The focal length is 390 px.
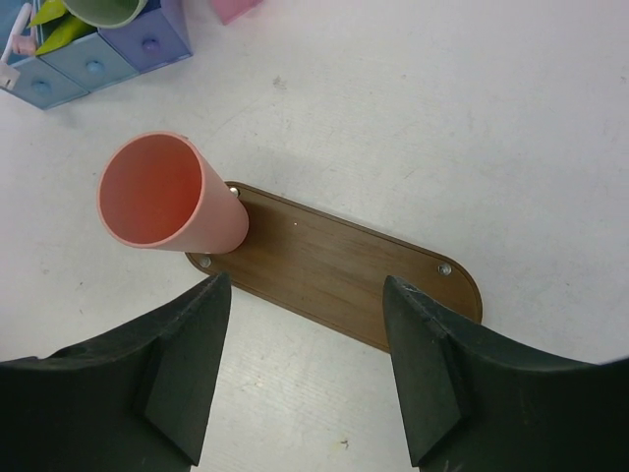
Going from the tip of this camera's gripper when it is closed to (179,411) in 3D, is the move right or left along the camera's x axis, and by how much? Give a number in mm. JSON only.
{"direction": "left", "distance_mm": 30}

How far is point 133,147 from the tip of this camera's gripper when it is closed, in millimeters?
211

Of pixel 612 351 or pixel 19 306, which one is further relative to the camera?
pixel 19 306

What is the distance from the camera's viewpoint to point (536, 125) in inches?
15.12

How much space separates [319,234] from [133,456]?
31.2 centimetres

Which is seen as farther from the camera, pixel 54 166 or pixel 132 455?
pixel 54 166

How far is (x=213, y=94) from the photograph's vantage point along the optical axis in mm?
462

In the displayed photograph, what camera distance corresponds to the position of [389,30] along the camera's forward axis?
0.434 metres

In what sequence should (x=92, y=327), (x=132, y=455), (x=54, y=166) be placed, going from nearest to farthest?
(x=132, y=455) → (x=92, y=327) → (x=54, y=166)

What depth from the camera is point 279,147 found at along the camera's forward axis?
433 millimetres

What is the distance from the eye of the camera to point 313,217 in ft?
1.259

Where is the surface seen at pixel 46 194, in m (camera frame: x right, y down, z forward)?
(-0.335, -0.051, 0.483)

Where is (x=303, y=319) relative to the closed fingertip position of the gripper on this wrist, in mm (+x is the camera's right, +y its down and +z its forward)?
(-6, 67, 243)

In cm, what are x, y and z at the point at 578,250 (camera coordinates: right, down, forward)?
(24.7, 1.5, 35.6)

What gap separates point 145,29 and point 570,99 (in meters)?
0.453

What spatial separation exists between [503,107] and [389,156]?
0.126 meters

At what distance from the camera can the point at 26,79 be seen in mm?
448

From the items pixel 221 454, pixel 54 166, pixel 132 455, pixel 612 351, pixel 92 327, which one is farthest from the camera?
pixel 54 166

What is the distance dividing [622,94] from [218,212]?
1.316 ft

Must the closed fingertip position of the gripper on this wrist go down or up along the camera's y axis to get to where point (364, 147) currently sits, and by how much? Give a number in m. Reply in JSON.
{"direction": "up", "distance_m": 0.111}

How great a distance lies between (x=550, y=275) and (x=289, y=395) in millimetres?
273

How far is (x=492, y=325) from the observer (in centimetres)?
35.8

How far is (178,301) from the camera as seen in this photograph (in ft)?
0.365

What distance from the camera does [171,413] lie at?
8.9 cm

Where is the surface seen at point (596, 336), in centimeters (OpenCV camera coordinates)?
(25.2, 9.1, 34.0)

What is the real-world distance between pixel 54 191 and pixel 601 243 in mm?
608

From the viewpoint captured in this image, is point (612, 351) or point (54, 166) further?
point (54, 166)
